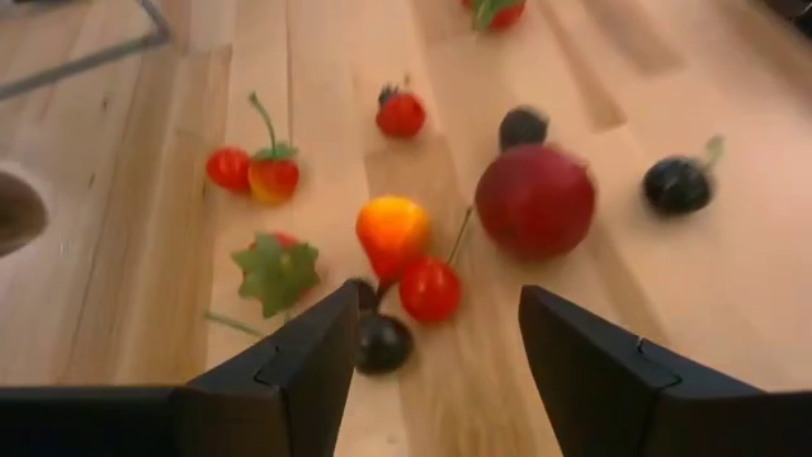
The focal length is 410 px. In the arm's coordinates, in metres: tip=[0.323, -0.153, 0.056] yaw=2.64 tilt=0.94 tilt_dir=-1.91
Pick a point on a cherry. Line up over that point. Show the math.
Cherry: pixel (432, 291)
Going straight down, the gripper lands at: (470, 367)
Gap right in the image ≈ -0.012 m
Gap up in the image ≈ 0.026 m
Image right, in the arm's axes = (cos(yaw), sin(yaw)) = (cos(2.64), sin(2.64)) = (-0.877, 0.481)
Image up, in the arm's axes = (-sin(yaw), cos(yaw)) = (-0.481, -0.877)
Move = gap right × image right + gap up × image up = -0.012 × (-0.877, 0.481) + 0.026 × (-0.481, -0.877) = (-0.002, -0.029) m
Goal = tip + move = (0.323, -0.153) + (-0.002, -0.029) = (0.321, -0.182) m
Length of the move = √((-0.002)² + (-0.029)²) = 0.029 m
Lined up before moving (within 0.02 m)? 0.029 ≥ 0.02, so no
